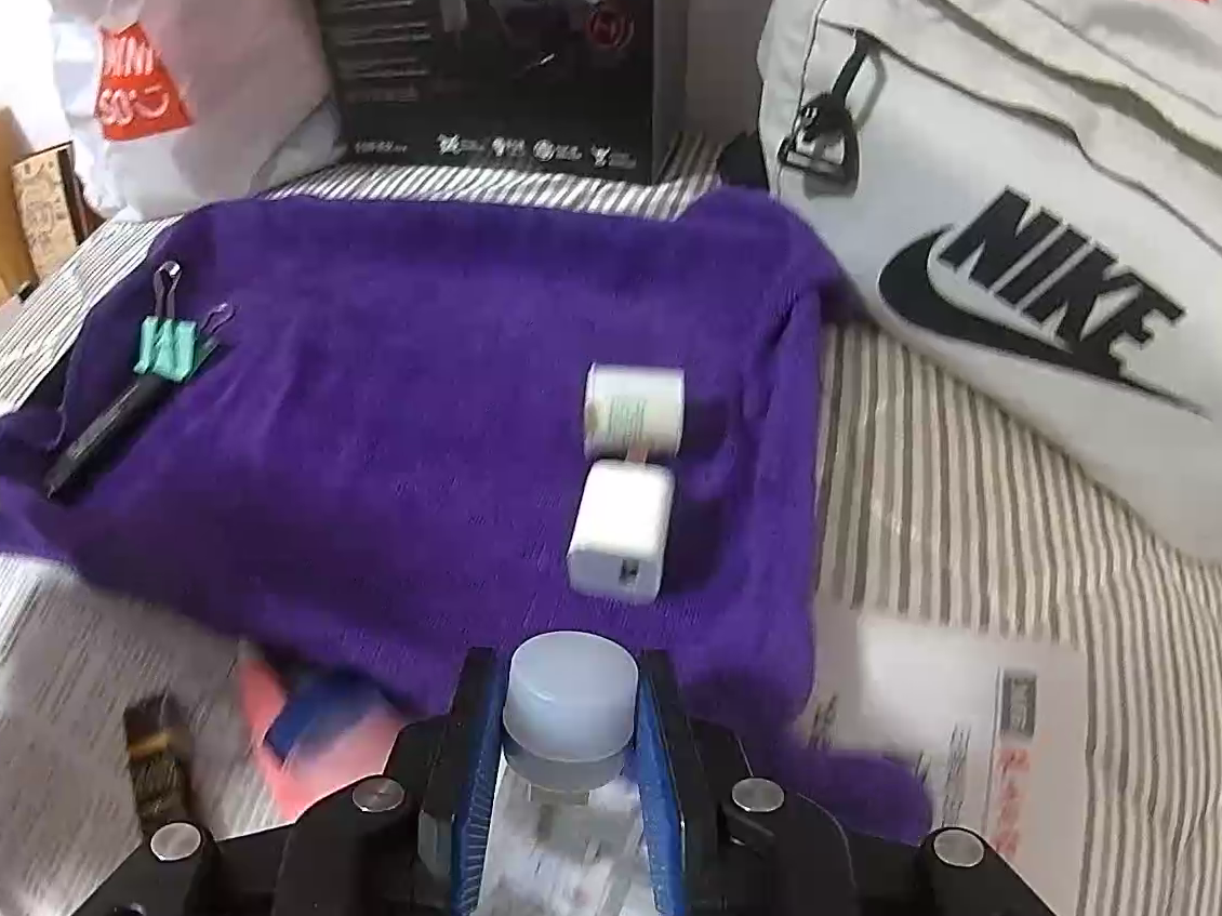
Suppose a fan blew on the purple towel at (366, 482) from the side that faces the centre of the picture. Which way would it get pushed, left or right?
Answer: left
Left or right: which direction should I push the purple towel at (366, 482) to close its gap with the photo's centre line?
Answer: right
